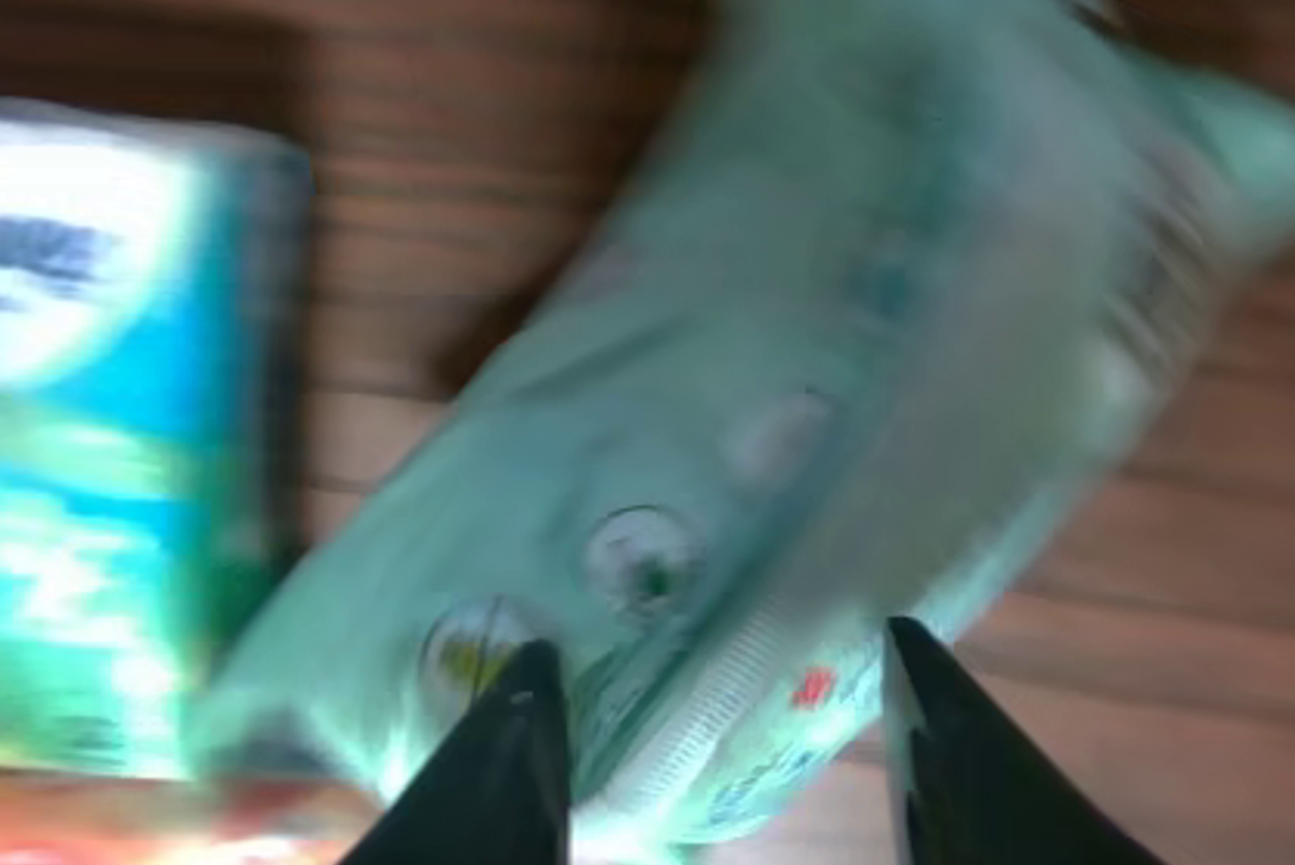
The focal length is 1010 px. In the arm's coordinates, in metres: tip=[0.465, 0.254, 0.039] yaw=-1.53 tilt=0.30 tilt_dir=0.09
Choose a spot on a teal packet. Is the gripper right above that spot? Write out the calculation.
Teal packet: pixel (7, 261)
Spot straight below the gripper: (696, 687)
Gap right in the image ≈ -0.071 m
Gap up in the image ≈ 0.042 m
Image right, in the arm's axes = (cos(yaw), sin(yaw)) = (cos(-1.53), sin(-1.53)) = (0.041, -0.999)
Image up, in the arm's axes = (-sin(yaw), cos(yaw)) = (0.999, 0.041)
Move = gap right * image right + gap up * image up = -0.071 * (0.041, -0.999) + 0.042 * (0.999, 0.041) = (0.039, 0.073) m
Goal = tip + move = (0.465, 0.254) + (0.039, 0.073) = (0.504, 0.327) m
Length of the move = sqrt(0.039^2 + 0.073^2) = 0.083 m
Lined up (within 0.02 m)? 0.083 >= 0.02, so no
